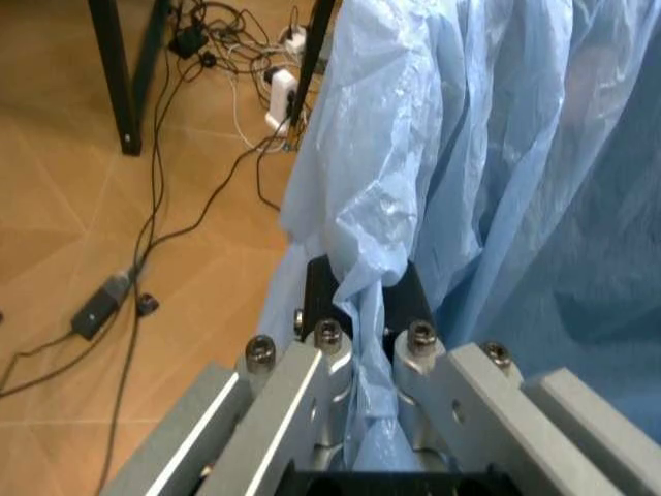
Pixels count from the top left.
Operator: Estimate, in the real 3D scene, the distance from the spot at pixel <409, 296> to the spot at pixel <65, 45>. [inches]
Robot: 67.4 in
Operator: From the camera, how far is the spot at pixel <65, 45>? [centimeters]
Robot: 130.1 cm
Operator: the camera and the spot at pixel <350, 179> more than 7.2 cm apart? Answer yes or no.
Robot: Yes
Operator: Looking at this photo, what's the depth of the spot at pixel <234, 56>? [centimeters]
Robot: 152.6 cm
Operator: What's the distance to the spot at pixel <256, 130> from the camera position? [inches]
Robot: 52.5 in
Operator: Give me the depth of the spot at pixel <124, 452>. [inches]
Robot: 29.0 in
